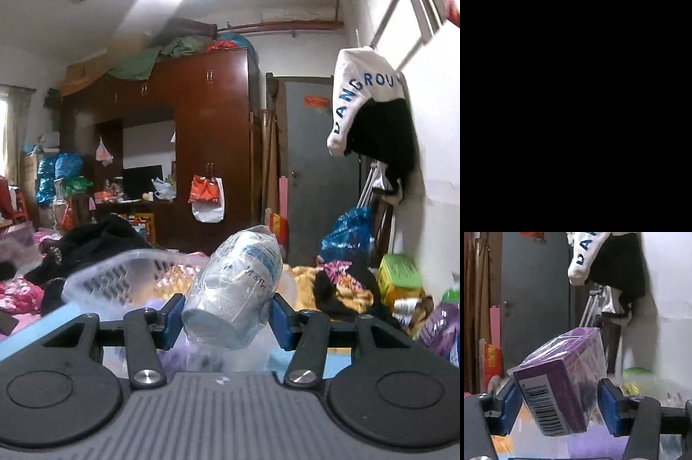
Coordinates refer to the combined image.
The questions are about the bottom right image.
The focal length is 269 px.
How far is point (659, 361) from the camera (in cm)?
136.0
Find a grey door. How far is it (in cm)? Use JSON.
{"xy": [536, 291], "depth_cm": 280.2}
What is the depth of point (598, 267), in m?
1.37
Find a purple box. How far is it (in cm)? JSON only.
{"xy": [561, 385], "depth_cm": 13.4}
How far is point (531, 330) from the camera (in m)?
2.81
